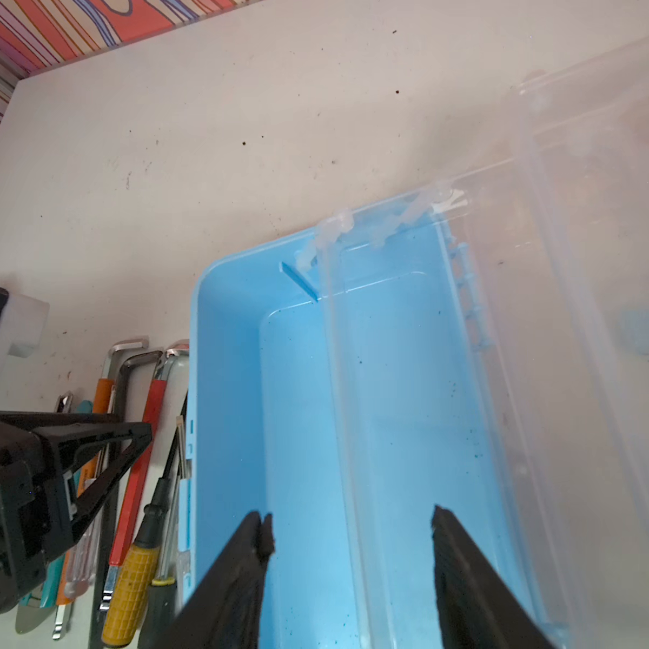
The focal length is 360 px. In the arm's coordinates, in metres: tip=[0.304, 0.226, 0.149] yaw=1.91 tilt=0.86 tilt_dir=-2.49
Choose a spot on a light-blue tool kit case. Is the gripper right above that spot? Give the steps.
Light-blue tool kit case: at (569, 345)
Where the gripper would land: (416, 491)
Offset right in the picture ≈ 0.095 m
Offset up in the picture ≈ 0.074 m
Picture right, in the arm's axes = (cos(yaw), sin(yaw)) = (cos(1.91), sin(1.91)) = (-0.333, 0.943)
Picture up, in the arm's axes = (-sin(yaw), cos(yaw)) = (-0.943, -0.333)
Move = offset right * picture right + offset up * picture up = 0.095 * (-0.333, 0.943) + 0.074 * (-0.943, -0.333) = (-0.101, 0.065) m
Target = tip + move = (0.304, 0.226) + (-0.101, 0.065) = (0.203, 0.291) m
Length of the move = sqrt((-0.101)^2 + 0.065^2) = 0.120 m
Lined up (within 0.02 m)? 0.120 >= 0.02, so no
